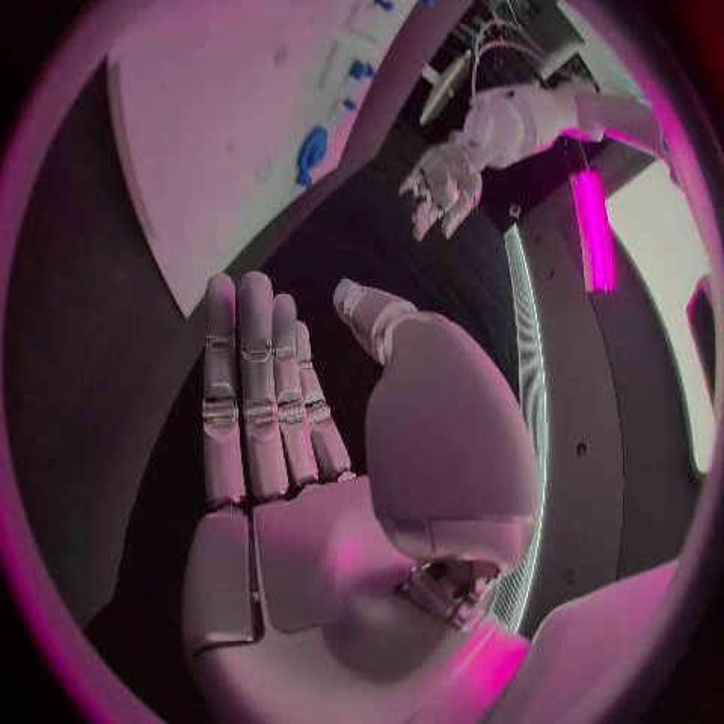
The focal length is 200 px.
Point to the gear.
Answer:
(312, 156)

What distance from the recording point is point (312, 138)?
17.3 centimetres
